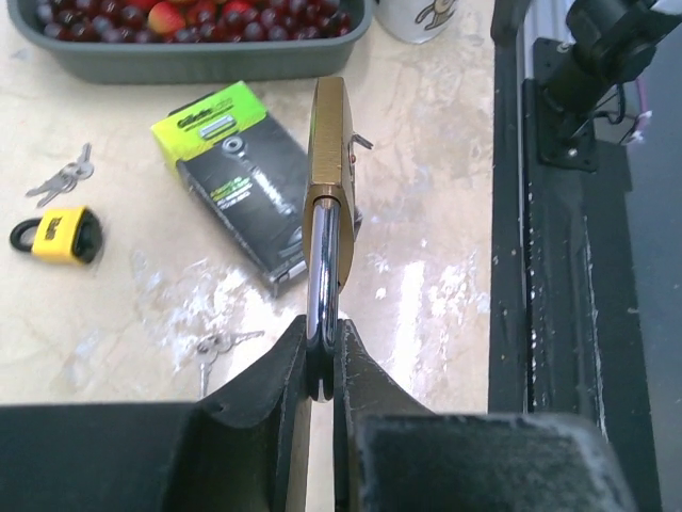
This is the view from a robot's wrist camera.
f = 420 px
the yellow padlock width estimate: 4.6 centimeters
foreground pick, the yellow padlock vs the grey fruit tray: the yellow padlock
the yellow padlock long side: 7.3 centimeters
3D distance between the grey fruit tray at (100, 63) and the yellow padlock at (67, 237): 17.9 centimeters
